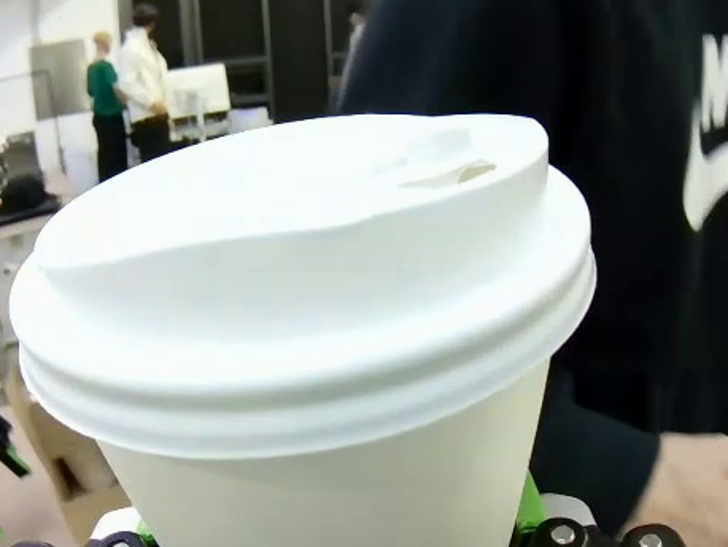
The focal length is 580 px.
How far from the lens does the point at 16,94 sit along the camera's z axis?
5057mm

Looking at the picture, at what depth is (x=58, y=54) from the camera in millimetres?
5177

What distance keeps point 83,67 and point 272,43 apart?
6.912 ft

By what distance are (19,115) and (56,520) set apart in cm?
587.5

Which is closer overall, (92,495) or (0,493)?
(92,495)

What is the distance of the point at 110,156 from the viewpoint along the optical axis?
440.5 cm

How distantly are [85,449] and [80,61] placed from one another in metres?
5.967

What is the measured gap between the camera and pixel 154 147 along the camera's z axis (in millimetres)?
4151

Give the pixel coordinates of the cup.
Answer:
(321,390)

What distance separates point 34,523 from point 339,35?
21.926 feet

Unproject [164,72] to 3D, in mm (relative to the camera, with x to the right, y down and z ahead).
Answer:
(-1491, -1551, 4053)

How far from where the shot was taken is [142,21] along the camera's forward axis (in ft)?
12.444

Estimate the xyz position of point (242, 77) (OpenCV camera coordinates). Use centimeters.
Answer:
(-133.6, -222.2, 617.0)

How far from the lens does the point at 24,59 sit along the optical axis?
4992 mm

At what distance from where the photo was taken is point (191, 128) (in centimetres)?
505.7

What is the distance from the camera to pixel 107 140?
4.372 m
